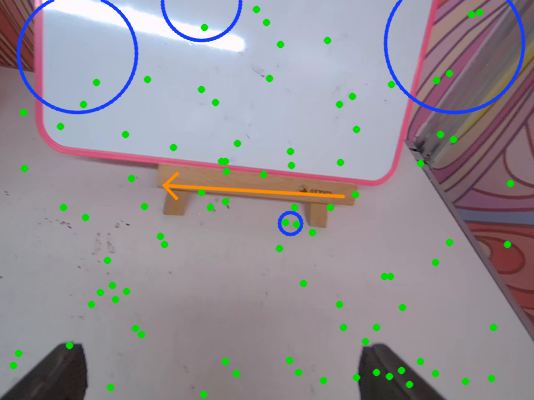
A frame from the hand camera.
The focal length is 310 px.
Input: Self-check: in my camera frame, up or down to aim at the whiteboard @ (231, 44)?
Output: up
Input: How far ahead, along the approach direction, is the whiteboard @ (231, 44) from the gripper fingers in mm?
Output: approximately 232 millimetres
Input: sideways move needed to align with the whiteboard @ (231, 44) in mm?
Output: left: 2 millimetres
